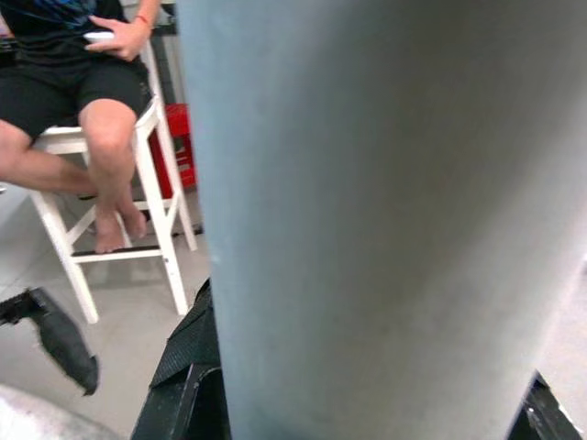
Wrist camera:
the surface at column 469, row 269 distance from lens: 4.6 centimetres
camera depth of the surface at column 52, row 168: 90.7 centimetres
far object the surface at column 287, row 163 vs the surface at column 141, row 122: the surface at column 141, row 122
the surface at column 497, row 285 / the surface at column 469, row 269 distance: 0.5 centimetres
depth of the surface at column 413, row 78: 3.9 centimetres
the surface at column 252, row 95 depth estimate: 4.4 centimetres
